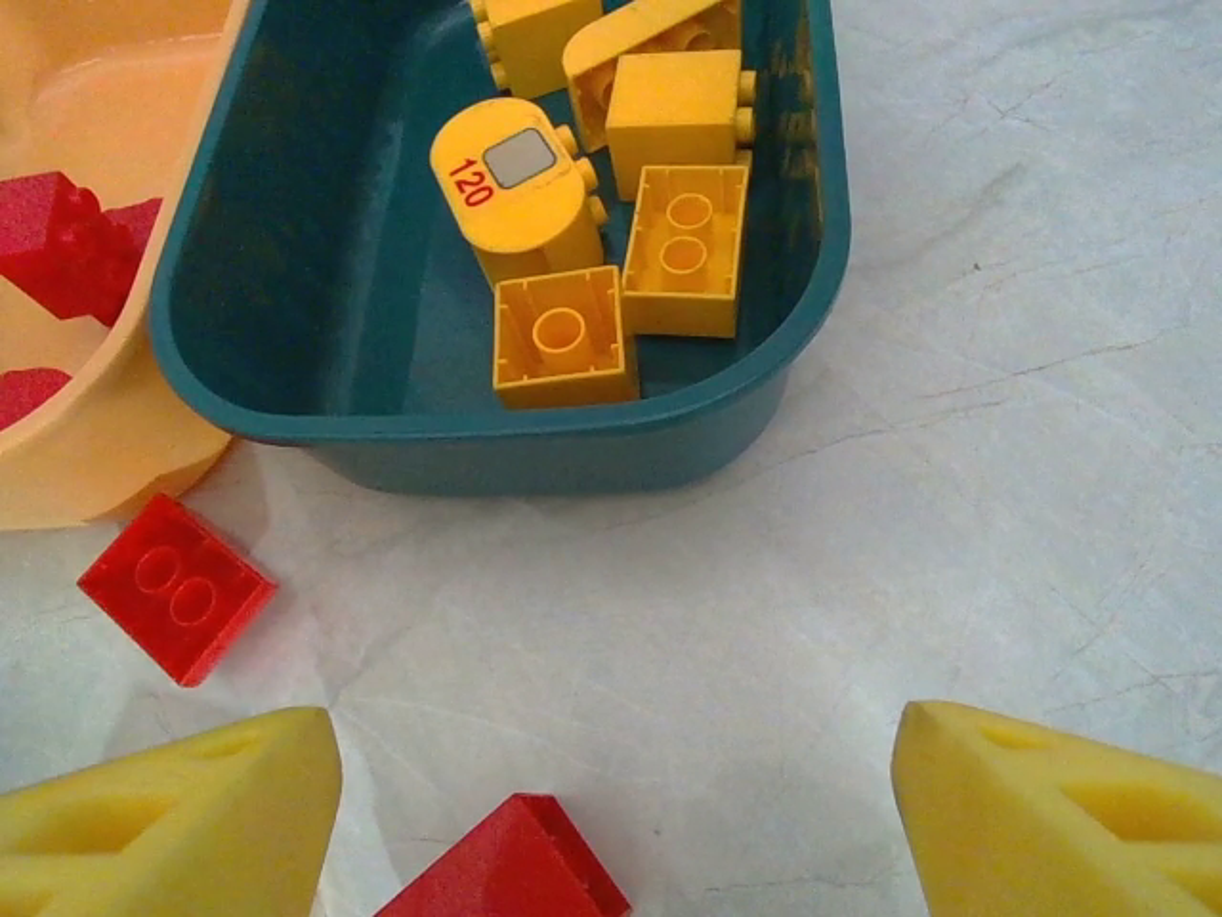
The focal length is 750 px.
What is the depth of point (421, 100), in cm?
28.7
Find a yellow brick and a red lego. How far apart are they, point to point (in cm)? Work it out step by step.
Yellow brick: pixel (684, 243), depth: about 21.3 cm
Red lego: pixel (172, 583), depth: about 19.7 cm
Offset in the image plane: about 16.6 cm
Depth offset = 21.3 - 19.7 = 1.6 cm
Straight-line distance = sqrt(offset in the image plane^2 + depth offset^2) = sqrt(16.6^2 + 1.6^2) = 16.7 cm
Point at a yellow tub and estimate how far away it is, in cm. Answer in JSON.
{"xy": [107, 85], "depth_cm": 32.0}
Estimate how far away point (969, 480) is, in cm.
19.5
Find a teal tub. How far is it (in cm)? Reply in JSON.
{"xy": [319, 310], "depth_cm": 23.6}
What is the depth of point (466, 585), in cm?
20.6
